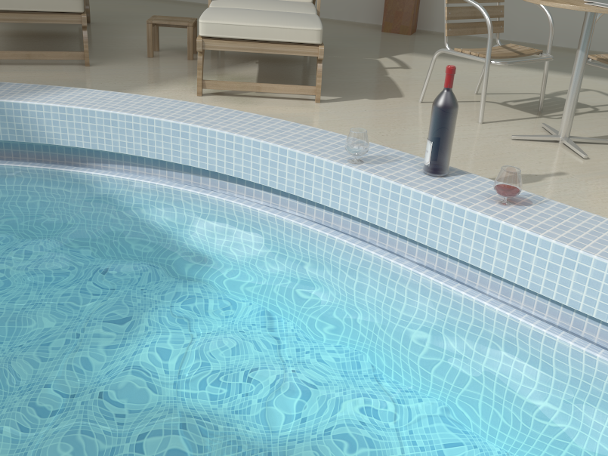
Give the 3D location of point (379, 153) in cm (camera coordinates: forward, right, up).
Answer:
(289, 33, 32)

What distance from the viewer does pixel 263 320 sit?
7.43 feet

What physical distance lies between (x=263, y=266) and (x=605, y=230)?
1251 millimetres

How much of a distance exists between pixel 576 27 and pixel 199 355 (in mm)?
5693

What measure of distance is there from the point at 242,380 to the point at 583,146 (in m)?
2.41

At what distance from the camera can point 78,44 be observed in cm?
503

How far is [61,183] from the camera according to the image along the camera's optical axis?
3.25m

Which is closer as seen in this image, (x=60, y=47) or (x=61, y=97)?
(x=61, y=97)

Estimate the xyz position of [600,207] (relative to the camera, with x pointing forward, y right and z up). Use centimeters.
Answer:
(270, 121, 8)

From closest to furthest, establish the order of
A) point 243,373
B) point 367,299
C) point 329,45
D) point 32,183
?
1. point 243,373
2. point 367,299
3. point 32,183
4. point 329,45

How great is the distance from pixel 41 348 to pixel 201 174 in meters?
1.43

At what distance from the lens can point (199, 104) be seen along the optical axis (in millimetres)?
3425

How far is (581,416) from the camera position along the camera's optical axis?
191 centimetres

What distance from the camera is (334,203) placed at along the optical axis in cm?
282

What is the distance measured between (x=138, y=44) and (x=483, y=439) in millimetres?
4300

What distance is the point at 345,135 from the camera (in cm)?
310

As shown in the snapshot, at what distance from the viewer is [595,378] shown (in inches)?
81.7

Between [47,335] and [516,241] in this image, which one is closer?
[47,335]

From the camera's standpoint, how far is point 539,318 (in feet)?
7.80

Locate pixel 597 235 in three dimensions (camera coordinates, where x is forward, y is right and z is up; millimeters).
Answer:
(2243, 997, -25)

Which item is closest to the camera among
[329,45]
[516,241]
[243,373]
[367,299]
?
[243,373]

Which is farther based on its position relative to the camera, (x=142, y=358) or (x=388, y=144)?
(x=388, y=144)

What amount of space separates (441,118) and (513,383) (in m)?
1.05
